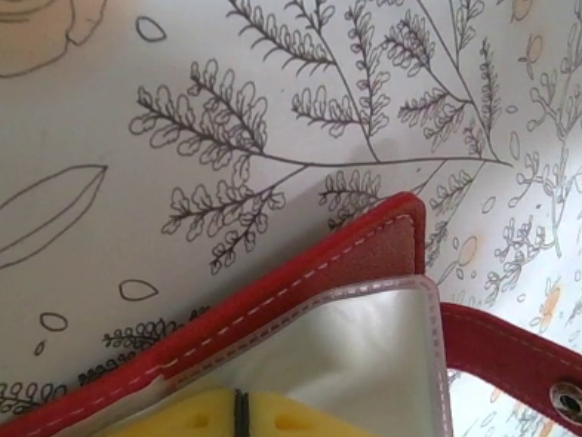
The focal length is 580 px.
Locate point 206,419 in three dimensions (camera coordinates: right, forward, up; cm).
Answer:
(-1.2, 8.0, -2.8)

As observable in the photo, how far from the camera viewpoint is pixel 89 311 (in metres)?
0.079

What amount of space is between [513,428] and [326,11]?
0.752 feet

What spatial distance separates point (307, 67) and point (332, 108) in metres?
0.011

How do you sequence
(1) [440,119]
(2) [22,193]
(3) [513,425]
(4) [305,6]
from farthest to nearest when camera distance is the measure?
(3) [513,425] > (1) [440,119] > (4) [305,6] > (2) [22,193]

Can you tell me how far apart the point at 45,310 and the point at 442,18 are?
9.2cm

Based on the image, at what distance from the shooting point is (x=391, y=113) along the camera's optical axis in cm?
11.6

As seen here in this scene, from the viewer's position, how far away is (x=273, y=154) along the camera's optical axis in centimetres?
9.5

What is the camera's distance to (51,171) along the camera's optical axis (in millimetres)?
68

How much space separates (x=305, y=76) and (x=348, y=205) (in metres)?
0.031

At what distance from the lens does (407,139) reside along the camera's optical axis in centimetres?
12.3

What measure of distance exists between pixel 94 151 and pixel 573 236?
0.207m

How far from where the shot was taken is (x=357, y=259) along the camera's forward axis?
0.367ft

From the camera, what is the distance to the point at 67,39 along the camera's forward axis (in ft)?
0.209

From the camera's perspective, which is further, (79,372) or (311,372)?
(311,372)

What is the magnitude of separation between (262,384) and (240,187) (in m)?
0.034

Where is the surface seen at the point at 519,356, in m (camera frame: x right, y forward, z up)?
(0.047, 0.126, -0.029)

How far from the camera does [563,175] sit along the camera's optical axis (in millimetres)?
199

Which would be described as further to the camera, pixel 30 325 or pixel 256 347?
pixel 256 347

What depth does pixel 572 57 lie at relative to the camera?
0.171 metres

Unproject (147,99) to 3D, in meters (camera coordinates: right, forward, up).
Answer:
(-0.019, 0.074, 0.016)

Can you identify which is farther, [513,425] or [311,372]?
[513,425]

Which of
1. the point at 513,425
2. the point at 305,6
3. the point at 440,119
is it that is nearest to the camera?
the point at 305,6
